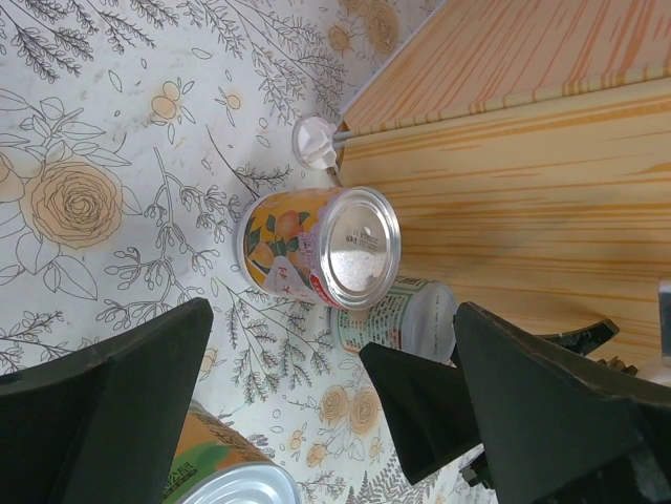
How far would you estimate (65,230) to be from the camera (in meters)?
0.18

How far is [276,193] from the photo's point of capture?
0.806ft

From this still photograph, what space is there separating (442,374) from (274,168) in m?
0.16

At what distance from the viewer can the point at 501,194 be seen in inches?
8.87

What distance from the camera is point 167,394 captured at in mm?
115

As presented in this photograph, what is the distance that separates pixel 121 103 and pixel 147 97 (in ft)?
0.04

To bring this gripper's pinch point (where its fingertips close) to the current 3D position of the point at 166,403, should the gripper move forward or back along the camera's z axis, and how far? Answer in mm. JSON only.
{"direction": "back", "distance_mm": 35}

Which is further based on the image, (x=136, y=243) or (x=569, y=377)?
(x=136, y=243)

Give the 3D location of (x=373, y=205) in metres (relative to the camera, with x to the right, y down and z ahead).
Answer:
(0.019, -0.028, 0.217)

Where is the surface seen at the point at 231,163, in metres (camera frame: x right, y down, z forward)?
(-0.062, -0.055, 0.237)

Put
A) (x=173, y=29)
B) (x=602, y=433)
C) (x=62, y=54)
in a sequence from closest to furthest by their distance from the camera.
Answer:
(x=602, y=433)
(x=62, y=54)
(x=173, y=29)

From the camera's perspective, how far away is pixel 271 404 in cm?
27.0

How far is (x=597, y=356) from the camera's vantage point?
28.8cm

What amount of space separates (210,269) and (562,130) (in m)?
0.19

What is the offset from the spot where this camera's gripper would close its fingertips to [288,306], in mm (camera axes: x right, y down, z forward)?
(-30, 14, 126)

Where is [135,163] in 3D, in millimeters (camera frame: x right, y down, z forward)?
(-100, -46, 200)

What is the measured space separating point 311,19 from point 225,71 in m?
0.08

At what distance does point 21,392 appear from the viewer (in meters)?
0.07

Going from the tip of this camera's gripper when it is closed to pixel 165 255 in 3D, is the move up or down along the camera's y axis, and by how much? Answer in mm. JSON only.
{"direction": "up", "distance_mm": 20}

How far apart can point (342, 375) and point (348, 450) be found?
6.7 centimetres

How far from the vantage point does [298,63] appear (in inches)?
10.53

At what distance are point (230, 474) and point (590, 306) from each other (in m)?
0.23

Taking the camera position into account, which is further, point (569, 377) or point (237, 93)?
point (237, 93)

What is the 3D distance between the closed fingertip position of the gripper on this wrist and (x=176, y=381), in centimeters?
5.6

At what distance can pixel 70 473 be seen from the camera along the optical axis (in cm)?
7.5

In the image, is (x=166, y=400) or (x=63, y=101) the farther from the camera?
(x=63, y=101)

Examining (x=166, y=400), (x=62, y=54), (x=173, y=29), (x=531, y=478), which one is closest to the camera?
(x=531, y=478)
